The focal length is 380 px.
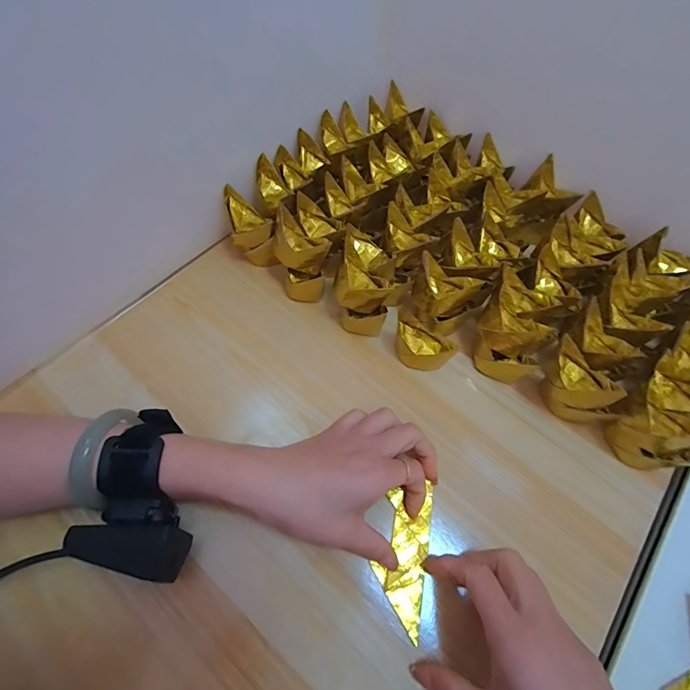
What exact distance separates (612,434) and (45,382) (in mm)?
468

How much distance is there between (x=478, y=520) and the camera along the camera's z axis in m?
0.34

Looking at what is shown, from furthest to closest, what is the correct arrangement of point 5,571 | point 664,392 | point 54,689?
1. point 664,392
2. point 5,571
3. point 54,689

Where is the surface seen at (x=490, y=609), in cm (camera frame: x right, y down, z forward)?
(8.2, 15.0, 21.6)

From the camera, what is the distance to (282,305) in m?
0.38

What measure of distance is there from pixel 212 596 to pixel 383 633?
4.63 inches

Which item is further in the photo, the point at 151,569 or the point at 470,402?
the point at 470,402

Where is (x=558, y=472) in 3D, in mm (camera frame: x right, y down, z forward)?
(182, 109, 327)

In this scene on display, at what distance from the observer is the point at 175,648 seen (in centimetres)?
24.2

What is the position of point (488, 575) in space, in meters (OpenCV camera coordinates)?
(0.087, 0.140, 0.232)

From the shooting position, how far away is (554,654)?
199mm

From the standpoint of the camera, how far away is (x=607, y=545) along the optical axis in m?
0.30

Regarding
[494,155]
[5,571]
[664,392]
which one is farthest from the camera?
[494,155]

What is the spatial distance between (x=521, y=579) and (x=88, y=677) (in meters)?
0.27

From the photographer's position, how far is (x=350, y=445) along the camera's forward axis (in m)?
0.27

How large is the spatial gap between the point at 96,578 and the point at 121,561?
0.04 meters

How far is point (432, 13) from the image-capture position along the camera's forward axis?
0.42 metres

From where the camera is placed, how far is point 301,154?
40.5 centimetres

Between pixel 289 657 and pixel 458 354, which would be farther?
pixel 458 354

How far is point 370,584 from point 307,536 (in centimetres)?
7.1

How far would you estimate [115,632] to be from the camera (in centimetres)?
24.1

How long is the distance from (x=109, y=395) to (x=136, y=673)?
18.7 cm

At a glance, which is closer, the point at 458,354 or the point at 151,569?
the point at 151,569
